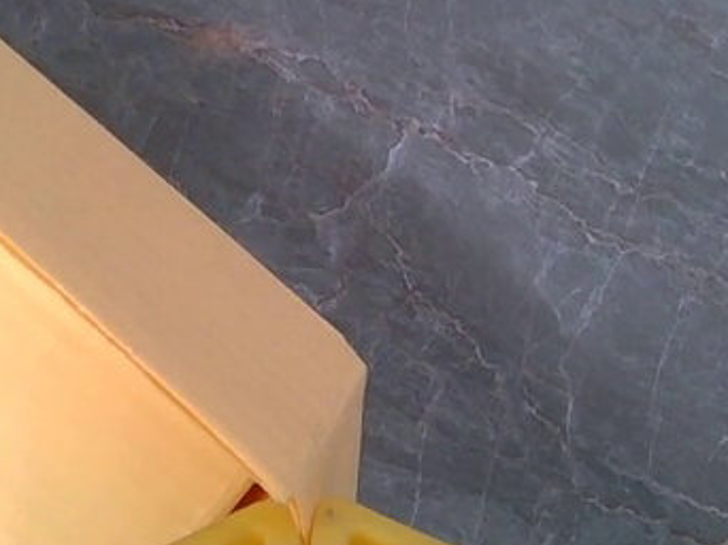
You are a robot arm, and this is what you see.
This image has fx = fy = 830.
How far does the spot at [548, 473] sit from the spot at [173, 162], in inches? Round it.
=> about 5 inches
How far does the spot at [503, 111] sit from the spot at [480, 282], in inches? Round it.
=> about 2 inches
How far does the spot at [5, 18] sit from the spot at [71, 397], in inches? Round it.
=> about 7 inches
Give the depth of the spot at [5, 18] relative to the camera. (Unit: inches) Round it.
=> about 9 inches
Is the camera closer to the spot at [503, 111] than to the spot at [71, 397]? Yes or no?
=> no
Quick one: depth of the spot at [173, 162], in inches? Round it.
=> about 9 inches
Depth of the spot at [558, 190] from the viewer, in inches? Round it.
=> about 10 inches
